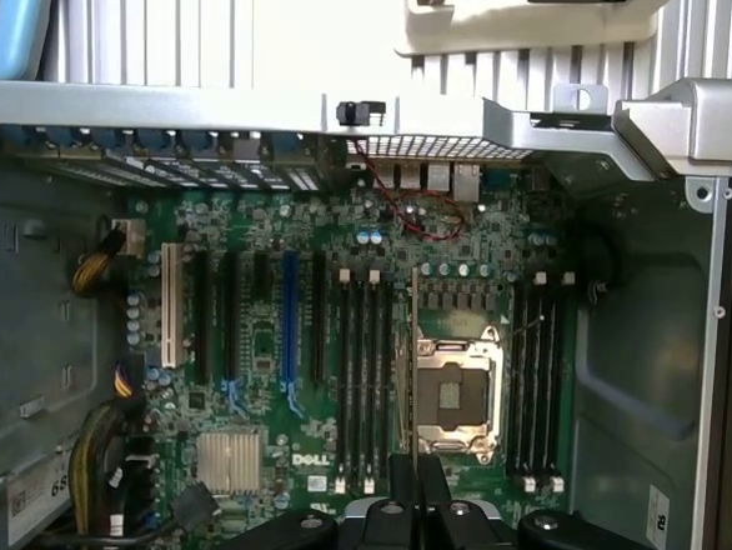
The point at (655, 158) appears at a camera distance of 20.9cm.
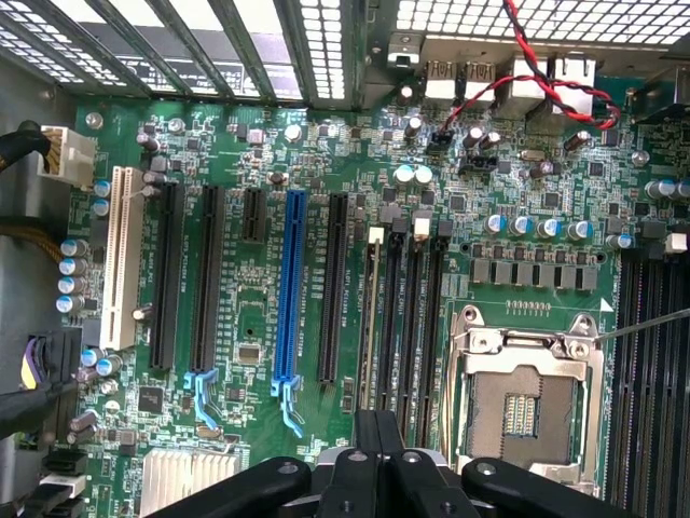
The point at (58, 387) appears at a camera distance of 19.5cm.
